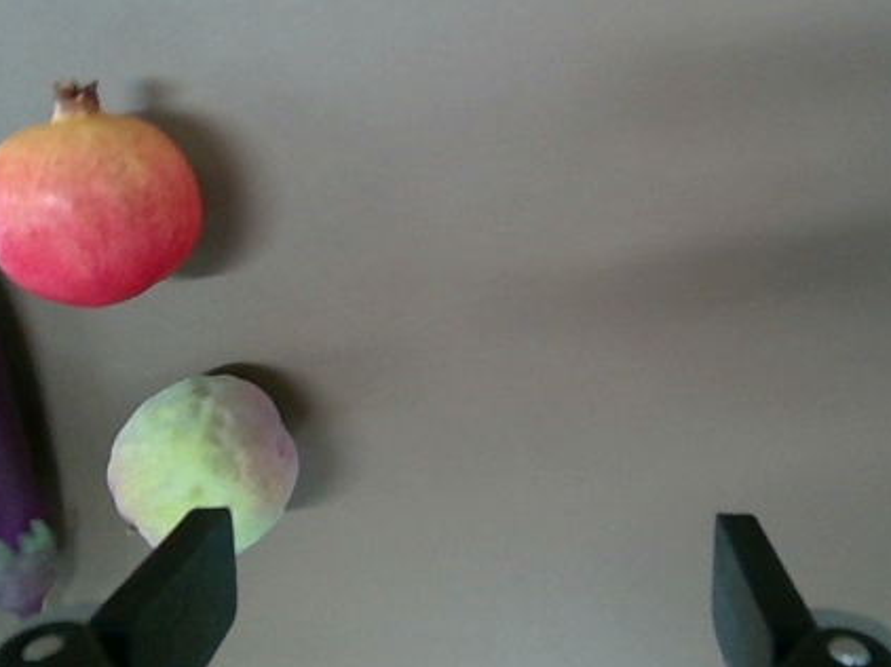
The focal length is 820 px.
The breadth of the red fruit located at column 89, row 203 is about 7 centimeters.
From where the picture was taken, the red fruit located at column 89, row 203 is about 29 centimeters away.
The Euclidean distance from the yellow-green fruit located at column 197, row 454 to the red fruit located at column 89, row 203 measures 11 centimeters.
